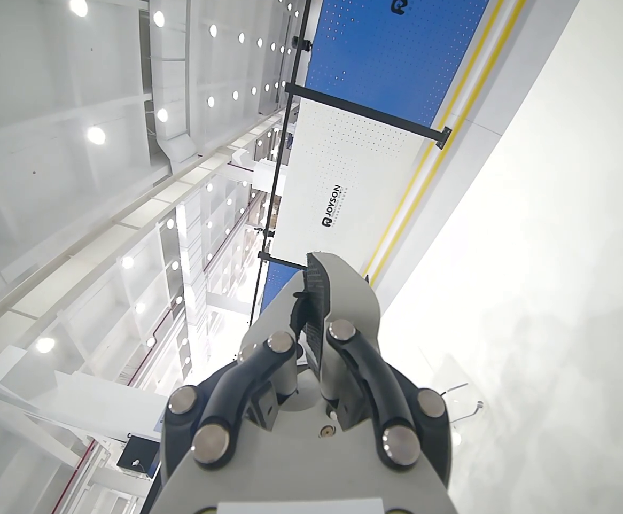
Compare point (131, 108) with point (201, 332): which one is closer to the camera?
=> Point (131, 108).
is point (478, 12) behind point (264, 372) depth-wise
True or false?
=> True.
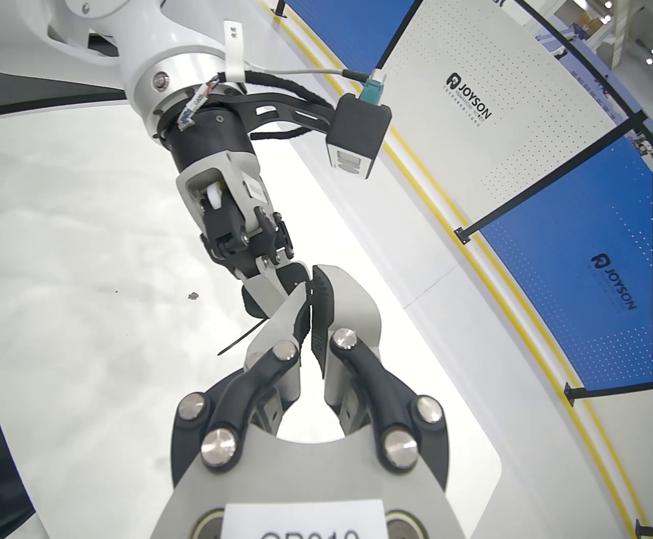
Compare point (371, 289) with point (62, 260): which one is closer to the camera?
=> Point (62, 260).
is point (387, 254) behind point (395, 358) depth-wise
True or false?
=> True.
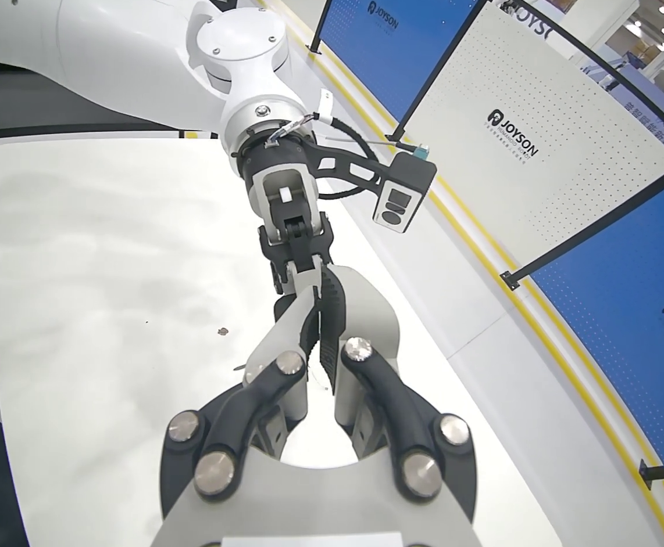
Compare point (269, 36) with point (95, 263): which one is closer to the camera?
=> Point (269, 36).
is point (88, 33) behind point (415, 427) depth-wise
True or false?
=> True.
